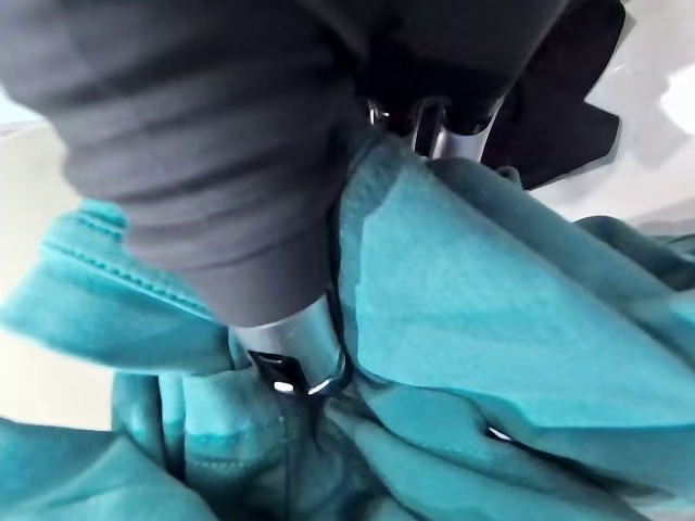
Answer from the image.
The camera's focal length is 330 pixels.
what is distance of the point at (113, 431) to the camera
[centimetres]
8.0 cm
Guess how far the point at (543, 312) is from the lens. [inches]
2.4 in
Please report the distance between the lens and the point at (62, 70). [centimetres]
4.0 cm
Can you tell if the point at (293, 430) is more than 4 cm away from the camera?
yes
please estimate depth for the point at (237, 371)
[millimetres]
76 mm
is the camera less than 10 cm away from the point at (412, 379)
yes
